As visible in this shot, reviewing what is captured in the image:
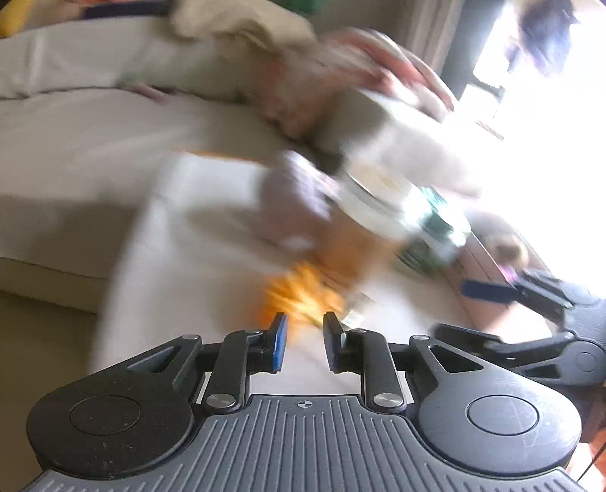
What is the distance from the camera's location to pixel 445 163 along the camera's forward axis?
0.45 meters

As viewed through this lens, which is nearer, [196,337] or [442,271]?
[196,337]

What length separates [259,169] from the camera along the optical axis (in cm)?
36.5

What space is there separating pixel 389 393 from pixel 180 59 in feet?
3.23

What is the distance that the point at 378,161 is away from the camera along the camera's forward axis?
426 millimetres

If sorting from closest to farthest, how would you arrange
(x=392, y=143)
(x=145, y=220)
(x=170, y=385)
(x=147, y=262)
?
(x=170, y=385) → (x=147, y=262) → (x=145, y=220) → (x=392, y=143)

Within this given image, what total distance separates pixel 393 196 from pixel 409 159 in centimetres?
27.5

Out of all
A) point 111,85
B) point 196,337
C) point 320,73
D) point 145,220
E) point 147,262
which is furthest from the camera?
point 111,85

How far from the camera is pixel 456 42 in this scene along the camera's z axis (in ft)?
2.24

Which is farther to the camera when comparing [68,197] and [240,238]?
[68,197]

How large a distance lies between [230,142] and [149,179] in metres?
0.21

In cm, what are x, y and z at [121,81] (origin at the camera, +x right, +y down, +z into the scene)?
(-60.6, -56.1, 66.5)

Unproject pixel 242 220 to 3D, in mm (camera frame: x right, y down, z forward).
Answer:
(-63, -31, 279)

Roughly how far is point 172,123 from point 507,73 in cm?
283.5

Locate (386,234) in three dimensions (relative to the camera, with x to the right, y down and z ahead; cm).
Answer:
(6.8, -1.4, 22.9)

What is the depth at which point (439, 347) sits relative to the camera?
8.3 cm

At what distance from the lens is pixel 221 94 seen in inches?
31.10

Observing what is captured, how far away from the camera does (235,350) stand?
0.09m

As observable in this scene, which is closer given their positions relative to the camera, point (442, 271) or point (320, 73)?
point (442, 271)

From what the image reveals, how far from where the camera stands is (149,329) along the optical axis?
16.6 centimetres

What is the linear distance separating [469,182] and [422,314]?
35.0 cm

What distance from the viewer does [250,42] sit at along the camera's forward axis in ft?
2.27

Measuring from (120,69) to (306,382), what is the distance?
102.7 cm
